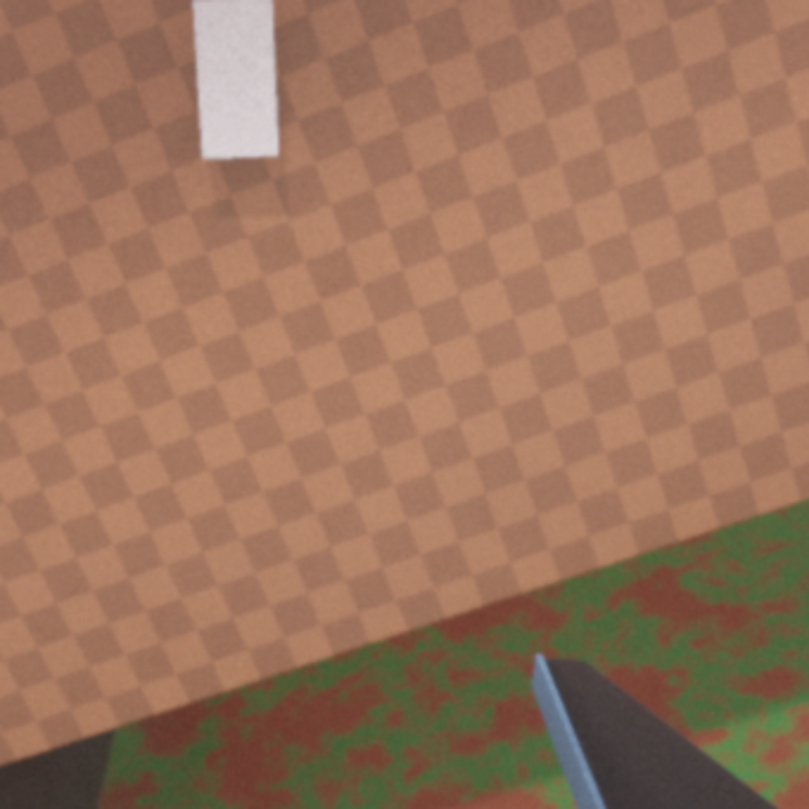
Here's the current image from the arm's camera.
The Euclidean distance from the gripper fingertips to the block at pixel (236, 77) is 290 millimetres.
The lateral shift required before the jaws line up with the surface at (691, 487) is 190 millimetres right.
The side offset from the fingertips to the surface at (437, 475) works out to 77 millimetres right.
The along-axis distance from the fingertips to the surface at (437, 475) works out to 306 millimetres.
